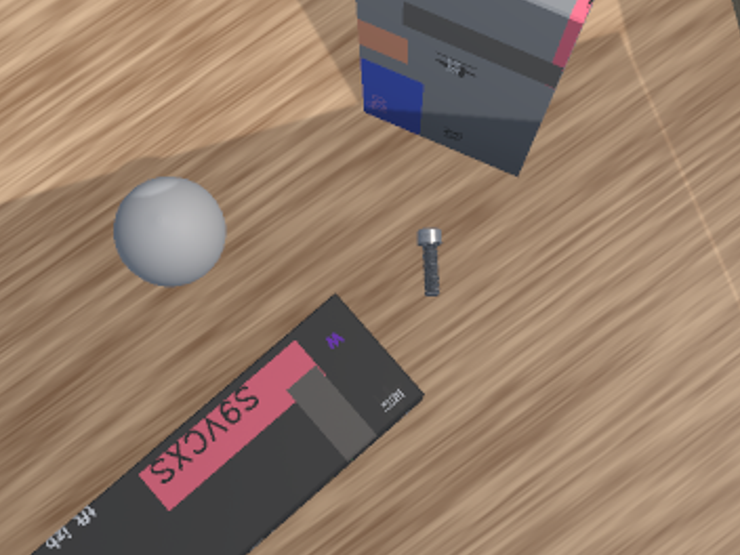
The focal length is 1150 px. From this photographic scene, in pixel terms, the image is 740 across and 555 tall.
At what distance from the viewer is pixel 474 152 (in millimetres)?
433

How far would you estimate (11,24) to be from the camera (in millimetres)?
454

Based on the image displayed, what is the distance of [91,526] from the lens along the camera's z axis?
0.382m

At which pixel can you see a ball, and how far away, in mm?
[169, 232], 398 mm

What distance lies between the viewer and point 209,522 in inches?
15.02

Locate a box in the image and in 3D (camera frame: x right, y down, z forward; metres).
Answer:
(148, 545), at (-0.074, 0.089, 0.381)

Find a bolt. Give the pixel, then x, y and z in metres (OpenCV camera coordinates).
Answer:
(429, 257), at (0.022, -0.007, 0.428)

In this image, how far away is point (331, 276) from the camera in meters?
0.435
